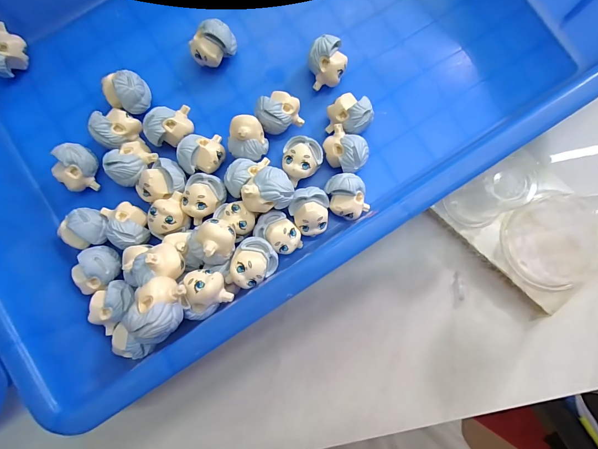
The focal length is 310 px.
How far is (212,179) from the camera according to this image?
18.8 cm

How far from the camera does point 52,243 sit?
0.622ft

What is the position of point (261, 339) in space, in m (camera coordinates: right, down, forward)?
(-0.023, 0.071, 0.193)

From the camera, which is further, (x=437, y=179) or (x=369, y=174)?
(x=369, y=174)

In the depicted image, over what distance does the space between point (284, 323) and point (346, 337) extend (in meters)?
0.040

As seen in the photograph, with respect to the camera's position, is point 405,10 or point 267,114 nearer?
point 267,114

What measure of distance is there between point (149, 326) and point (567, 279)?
0.235 m

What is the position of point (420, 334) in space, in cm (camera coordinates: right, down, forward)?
(7.6, 6.9, 19.7)

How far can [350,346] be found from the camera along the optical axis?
19.6 centimetres

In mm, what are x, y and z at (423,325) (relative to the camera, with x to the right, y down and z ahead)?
(79, 64, 198)

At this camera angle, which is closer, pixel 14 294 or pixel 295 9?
pixel 14 294

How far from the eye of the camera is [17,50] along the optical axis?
0.198 m

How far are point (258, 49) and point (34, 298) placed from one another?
0.644 feet

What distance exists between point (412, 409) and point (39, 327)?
0.213 metres

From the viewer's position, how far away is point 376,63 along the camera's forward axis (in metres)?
0.208

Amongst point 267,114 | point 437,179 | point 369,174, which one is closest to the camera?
point 437,179

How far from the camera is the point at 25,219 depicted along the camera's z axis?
0.182 meters

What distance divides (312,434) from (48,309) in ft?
0.542

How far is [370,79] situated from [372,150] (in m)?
0.046

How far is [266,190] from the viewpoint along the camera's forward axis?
16.6cm

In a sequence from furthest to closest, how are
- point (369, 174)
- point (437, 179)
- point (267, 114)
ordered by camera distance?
point (369, 174), point (267, 114), point (437, 179)

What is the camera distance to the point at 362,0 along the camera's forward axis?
21.6 cm

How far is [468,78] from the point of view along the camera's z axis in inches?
8.09
